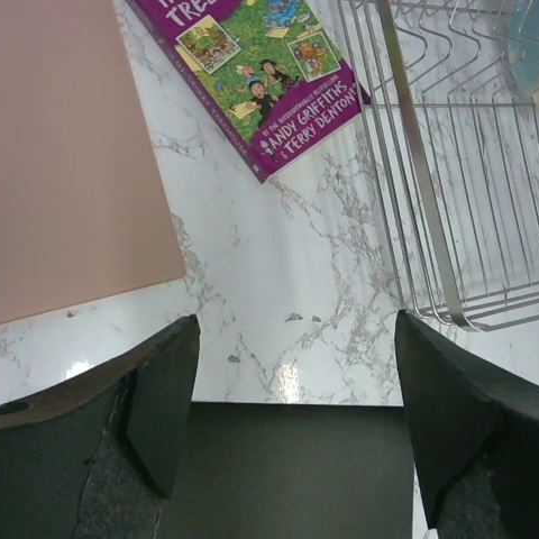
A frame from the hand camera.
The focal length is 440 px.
**Let me know the depth of the colourful book.**
37.3 cm

**To grab the colourful book, do I steer left or right?**
left

